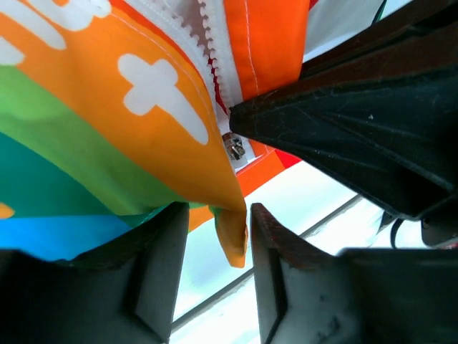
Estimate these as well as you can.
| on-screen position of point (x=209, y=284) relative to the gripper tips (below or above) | below |
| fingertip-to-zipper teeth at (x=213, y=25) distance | 9 centimetres |
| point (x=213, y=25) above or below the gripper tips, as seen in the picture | above |
